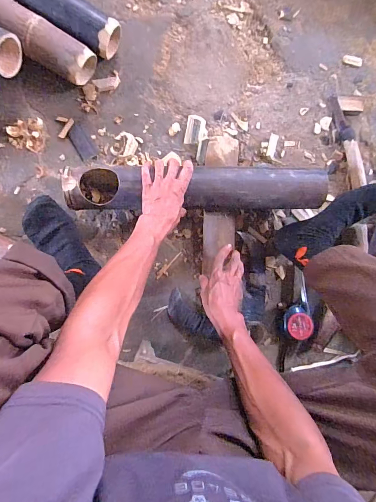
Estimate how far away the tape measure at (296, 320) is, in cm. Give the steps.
Opposite edges: (298, 304), (298, 341)
Physical span ~ 8.1 cm
Span in pixels = 341 - 304 = 37 px
Focal length ~ 320 px
Distance from the camera = focal length * physical span / span in pixels = 320 * 8.1 / 37 = 70.1 cm
